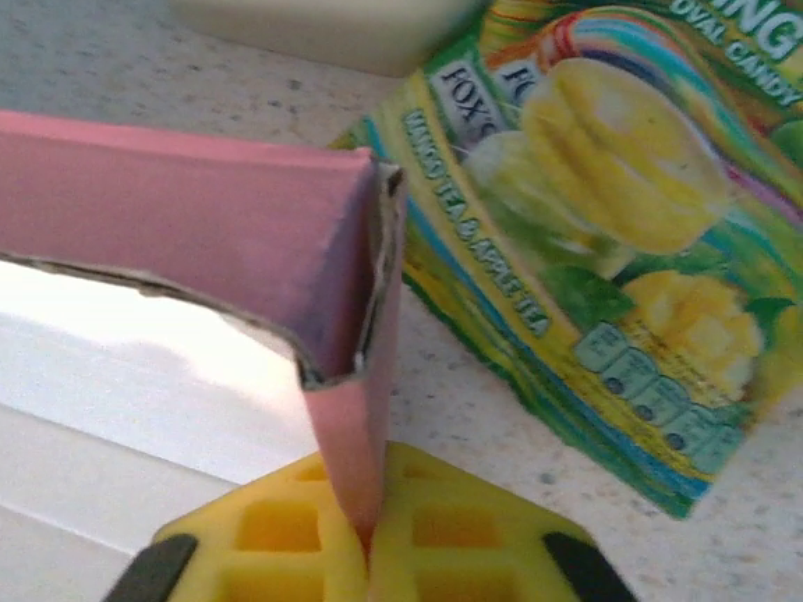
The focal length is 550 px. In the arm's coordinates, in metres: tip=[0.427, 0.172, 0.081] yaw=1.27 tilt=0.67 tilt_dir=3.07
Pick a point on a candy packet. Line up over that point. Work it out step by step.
Candy packet: at (608, 212)
Spot straight below the gripper: (406, 434)
Error right in the picture ≈ 0.051 m
Error up in the picture ≈ 0.052 m
Picture right, in the arm's axes = (cos(yaw), sin(yaw)) = (cos(1.27), sin(1.27)) = (0.296, 0.955)
Picture up, in the arm's axes = (-sin(yaw), cos(yaw)) = (-0.955, 0.296)
Move = error right × picture right + error up × picture up = 0.051 × (0.296, 0.955) + 0.052 × (-0.955, 0.296) = (-0.035, 0.064) m
Target = tip + move = (0.427, 0.172) + (-0.035, 0.064) = (0.392, 0.236) m
Distance to move = √((-0.035)² + 0.064²) = 0.073 m
Lined up to begin with (within 0.02 m)? 0.073 ≥ 0.02, so no
